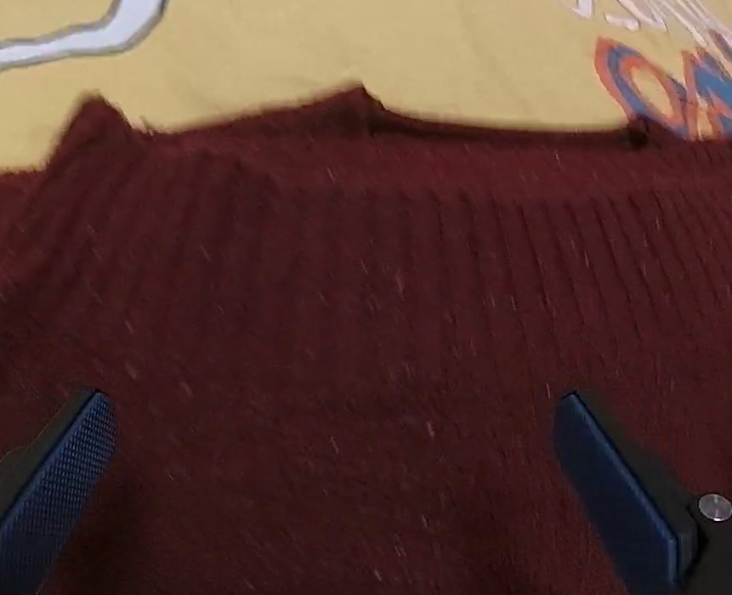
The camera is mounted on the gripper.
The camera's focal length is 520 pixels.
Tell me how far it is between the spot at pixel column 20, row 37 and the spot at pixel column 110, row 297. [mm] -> 216
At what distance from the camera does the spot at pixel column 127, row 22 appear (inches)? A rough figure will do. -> 10
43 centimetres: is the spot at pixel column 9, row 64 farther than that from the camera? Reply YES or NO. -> NO.
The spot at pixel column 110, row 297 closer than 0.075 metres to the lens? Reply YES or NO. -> NO.
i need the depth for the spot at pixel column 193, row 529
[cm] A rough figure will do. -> 14
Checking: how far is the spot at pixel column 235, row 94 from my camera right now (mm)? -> 245
